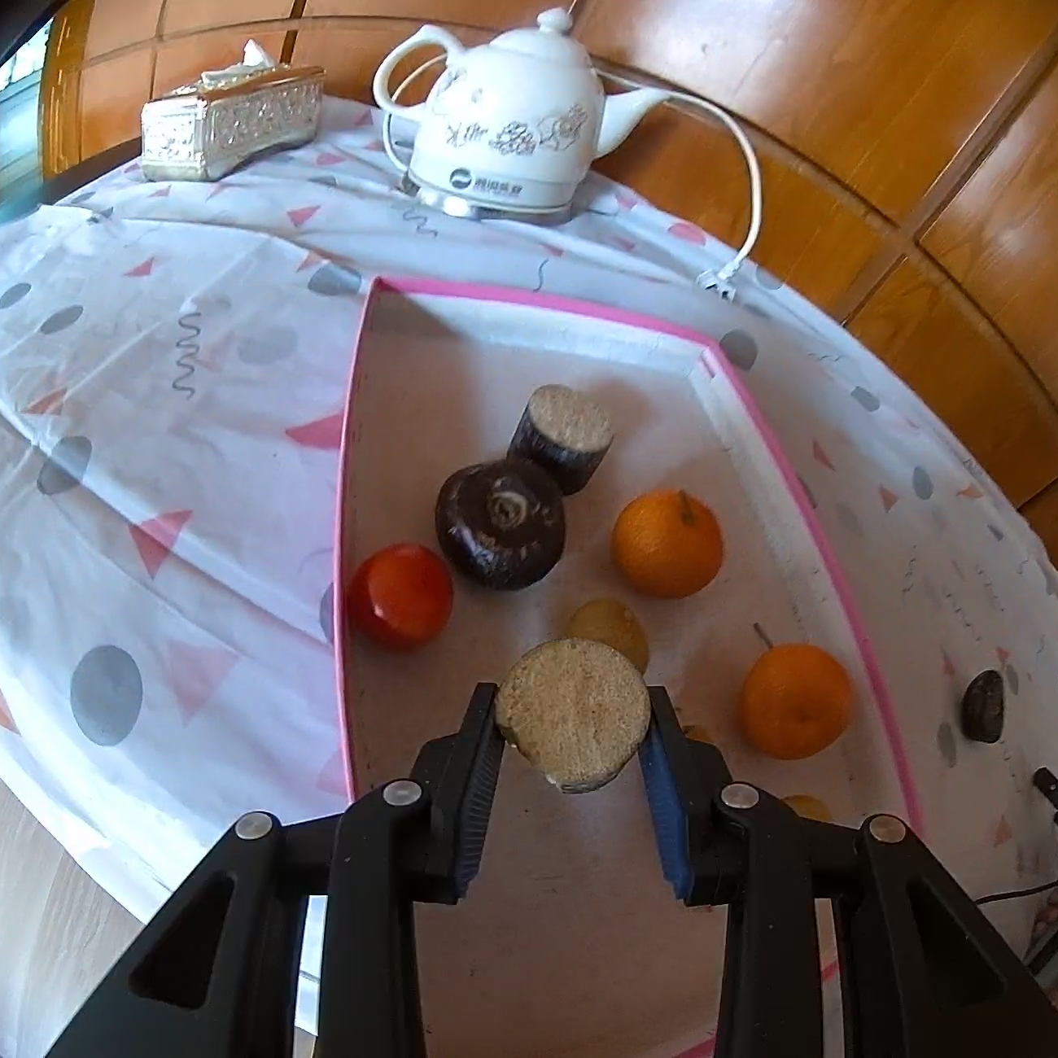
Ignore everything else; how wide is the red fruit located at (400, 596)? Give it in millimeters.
28 mm
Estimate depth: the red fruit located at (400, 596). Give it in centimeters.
12.3 cm
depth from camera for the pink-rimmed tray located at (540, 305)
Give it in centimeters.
22.0 cm
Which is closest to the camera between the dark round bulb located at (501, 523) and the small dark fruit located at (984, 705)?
the dark round bulb
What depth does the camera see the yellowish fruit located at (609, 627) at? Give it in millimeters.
145 mm
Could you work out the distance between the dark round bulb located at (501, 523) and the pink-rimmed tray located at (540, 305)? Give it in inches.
5.3 in
